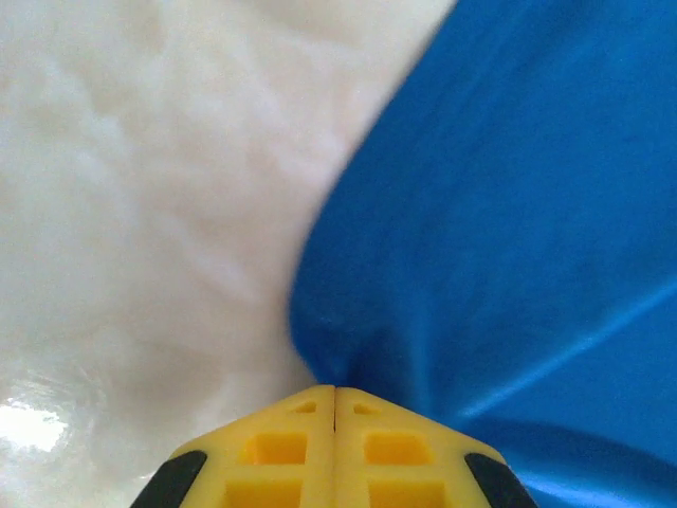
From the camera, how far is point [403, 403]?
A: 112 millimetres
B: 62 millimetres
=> A: 112 millimetres
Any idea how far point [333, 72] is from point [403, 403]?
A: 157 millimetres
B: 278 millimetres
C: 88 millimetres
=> C: 88 millimetres
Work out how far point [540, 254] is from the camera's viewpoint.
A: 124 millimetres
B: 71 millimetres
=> A: 124 millimetres
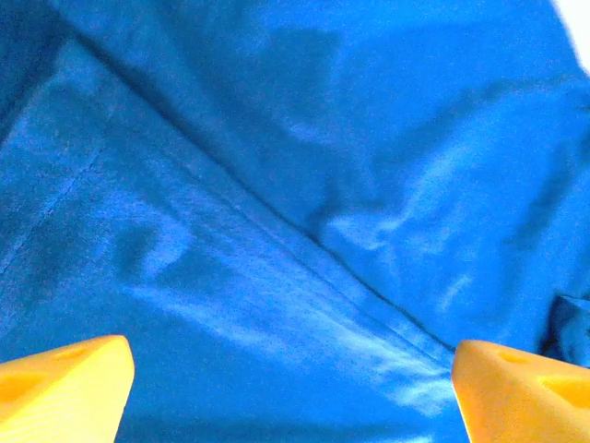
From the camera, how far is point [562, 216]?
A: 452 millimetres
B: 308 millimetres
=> B: 308 millimetres
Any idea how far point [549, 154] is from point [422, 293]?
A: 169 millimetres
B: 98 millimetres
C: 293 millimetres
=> A: 169 millimetres
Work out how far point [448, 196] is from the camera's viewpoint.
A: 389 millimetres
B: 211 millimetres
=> B: 211 millimetres
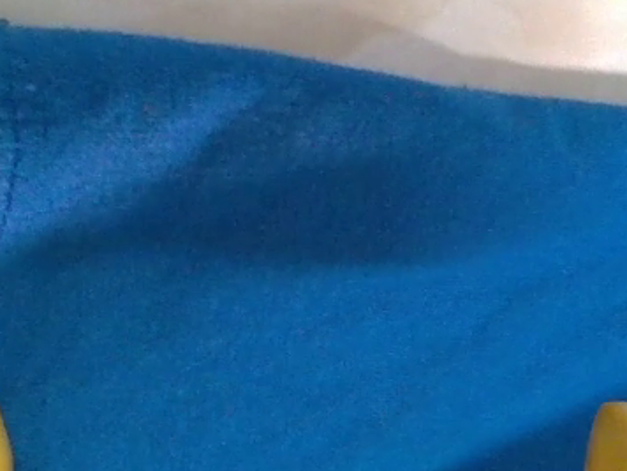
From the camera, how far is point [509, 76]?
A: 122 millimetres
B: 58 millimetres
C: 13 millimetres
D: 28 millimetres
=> A: 122 millimetres
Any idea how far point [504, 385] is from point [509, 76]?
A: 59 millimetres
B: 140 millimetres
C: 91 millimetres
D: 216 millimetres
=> A: 59 millimetres
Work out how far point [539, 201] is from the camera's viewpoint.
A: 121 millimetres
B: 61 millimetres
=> A: 121 millimetres
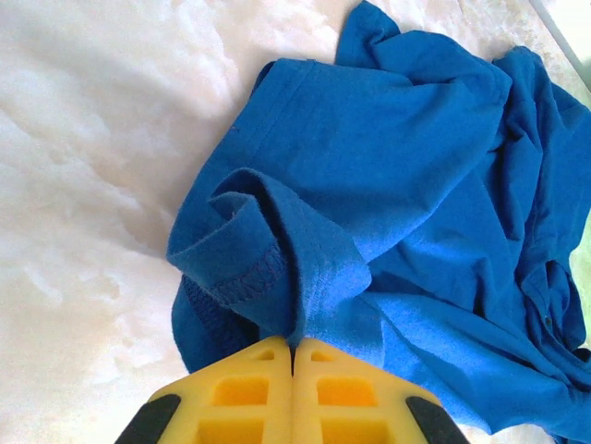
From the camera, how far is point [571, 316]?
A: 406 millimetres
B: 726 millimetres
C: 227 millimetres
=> A: 406 millimetres
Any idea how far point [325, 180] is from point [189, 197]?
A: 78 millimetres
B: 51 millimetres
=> A: 78 millimetres
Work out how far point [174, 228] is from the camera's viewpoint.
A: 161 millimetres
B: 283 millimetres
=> A: 161 millimetres
